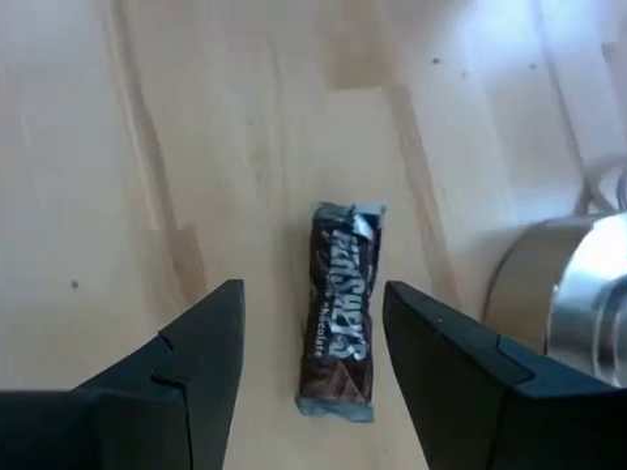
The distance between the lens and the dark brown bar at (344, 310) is 0.161 metres.
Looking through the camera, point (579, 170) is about 0.231 metres away.
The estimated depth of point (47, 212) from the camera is 0.142 metres.
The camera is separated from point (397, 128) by 0.195 metres.
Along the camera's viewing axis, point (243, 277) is 0.163 metres out.
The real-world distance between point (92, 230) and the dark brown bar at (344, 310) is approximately 0.096 metres.
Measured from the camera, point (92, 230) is 0.146 metres away.
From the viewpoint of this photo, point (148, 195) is 0.154 metres away.
